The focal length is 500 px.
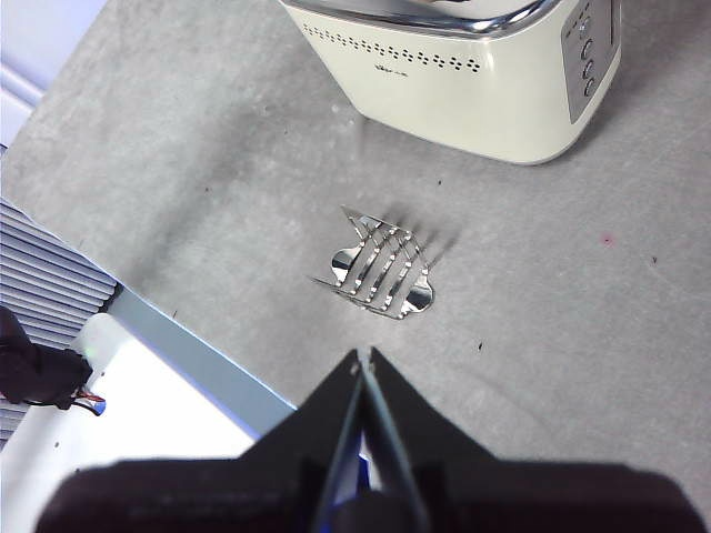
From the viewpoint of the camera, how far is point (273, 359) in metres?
0.498

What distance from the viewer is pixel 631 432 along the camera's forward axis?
35.5cm

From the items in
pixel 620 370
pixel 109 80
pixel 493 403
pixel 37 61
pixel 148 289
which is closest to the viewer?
pixel 620 370

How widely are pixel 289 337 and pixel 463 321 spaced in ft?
0.579

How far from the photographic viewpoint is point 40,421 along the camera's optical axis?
0.658m

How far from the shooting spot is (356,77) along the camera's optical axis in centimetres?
44.9

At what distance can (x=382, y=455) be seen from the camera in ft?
0.323

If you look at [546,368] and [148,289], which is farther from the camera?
[148,289]

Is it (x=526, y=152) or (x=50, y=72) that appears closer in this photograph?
(x=526, y=152)

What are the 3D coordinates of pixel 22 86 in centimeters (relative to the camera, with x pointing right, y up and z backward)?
(-88.1, 46.2, -129.1)

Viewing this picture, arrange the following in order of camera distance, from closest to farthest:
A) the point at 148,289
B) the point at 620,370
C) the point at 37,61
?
the point at 620,370 < the point at 148,289 < the point at 37,61

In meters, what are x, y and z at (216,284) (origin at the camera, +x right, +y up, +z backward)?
(-0.167, -0.023, -0.563)

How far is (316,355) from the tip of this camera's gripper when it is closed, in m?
0.365

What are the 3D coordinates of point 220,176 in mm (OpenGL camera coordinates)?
(-178, 110, -620)

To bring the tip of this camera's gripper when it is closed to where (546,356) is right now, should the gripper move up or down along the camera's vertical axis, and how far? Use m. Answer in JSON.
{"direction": "down", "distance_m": 0.043}

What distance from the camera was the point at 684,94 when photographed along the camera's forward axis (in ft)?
1.373

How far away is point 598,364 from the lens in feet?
1.239

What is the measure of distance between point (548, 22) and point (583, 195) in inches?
6.64

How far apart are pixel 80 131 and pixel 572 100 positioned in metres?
0.728

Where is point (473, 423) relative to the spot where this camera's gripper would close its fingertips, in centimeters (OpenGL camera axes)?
(8.6, -9.7, -27.7)

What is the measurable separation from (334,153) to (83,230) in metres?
0.389

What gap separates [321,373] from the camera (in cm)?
47.2

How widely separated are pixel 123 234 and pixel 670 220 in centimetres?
61.3

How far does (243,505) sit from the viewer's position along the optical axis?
0.053 meters

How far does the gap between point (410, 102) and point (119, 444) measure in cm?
47.3

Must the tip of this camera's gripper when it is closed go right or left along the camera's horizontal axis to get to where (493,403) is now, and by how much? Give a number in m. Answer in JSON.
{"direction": "right", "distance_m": 0.102}

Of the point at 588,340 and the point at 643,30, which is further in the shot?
the point at 643,30
